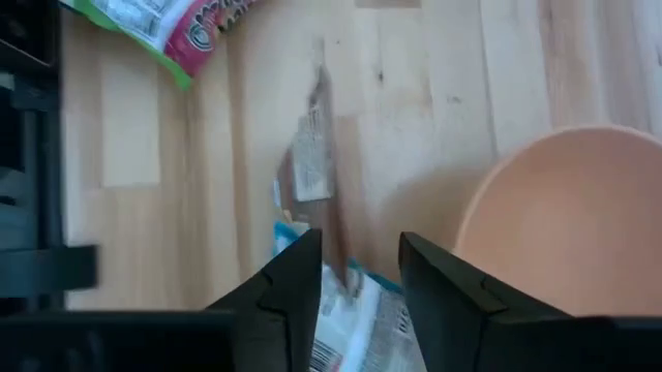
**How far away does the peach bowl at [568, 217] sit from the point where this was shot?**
23.1 cm

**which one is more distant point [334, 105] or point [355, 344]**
Point [334, 105]

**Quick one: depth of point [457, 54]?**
23.3 cm

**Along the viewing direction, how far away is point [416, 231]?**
22.0 cm

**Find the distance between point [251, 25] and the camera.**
21.9 cm

